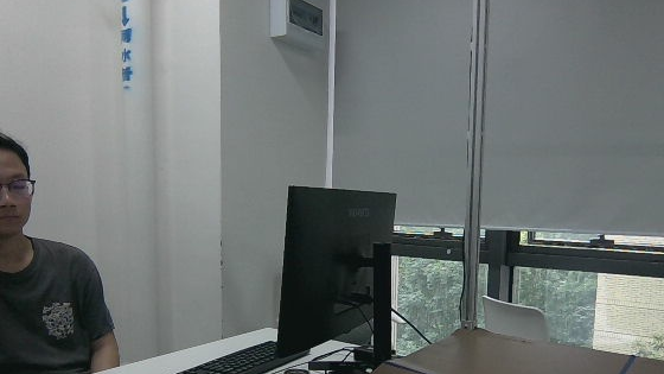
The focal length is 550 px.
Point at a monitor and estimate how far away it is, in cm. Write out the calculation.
Position in the image: (338, 229)
Edge pixels: (333, 339), (341, 189)
Apparent span = √((341 - 333)² + (339 - 189)²) = 150 px
Physical span ≈ 32.1 cm
Depth = focal length · physical span / apparent span = 550 · 32.1 / 150 = 117.7 cm
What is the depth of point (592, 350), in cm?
123.6
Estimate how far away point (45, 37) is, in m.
2.32
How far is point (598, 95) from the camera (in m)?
2.31
